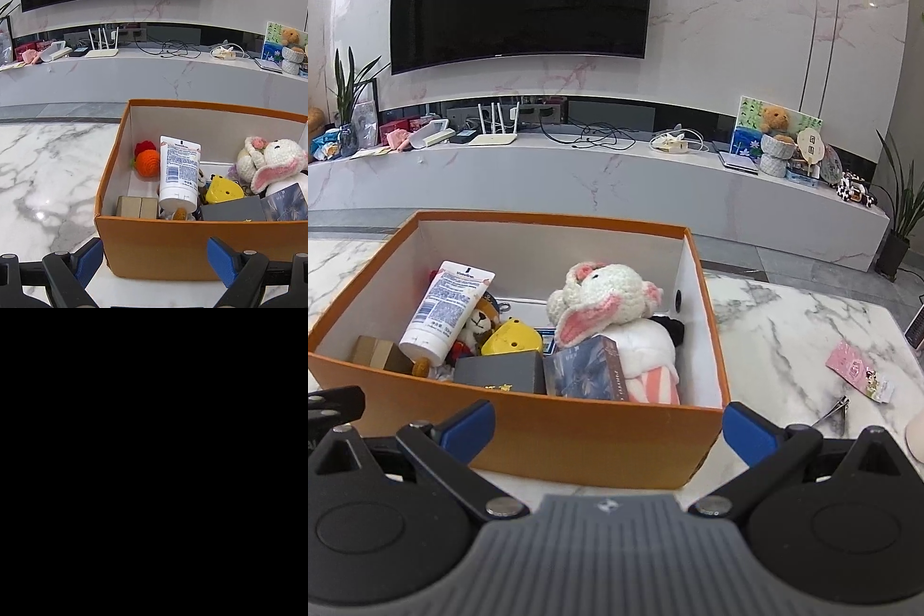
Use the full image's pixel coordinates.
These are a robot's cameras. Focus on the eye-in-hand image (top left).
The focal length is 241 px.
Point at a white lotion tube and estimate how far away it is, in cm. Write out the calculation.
Pixel: (179, 174)
Endpoints: (159, 173), (199, 176)
Apparent size = √((199 - 159)² + (176 - 173)²) = 40 px
Actual size ≈ 4.6 cm
Depth = focal length × actual size / apparent size = 241 × 4.6 / 40 = 27.7 cm
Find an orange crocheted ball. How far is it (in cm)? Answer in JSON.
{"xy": [148, 162], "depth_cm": 35.5}
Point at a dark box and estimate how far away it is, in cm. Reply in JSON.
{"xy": [233, 212], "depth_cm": 26.3}
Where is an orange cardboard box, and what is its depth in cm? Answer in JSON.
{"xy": [165, 246], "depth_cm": 20.6}
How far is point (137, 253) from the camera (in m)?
0.218
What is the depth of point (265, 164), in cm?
30.8
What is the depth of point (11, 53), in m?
1.380
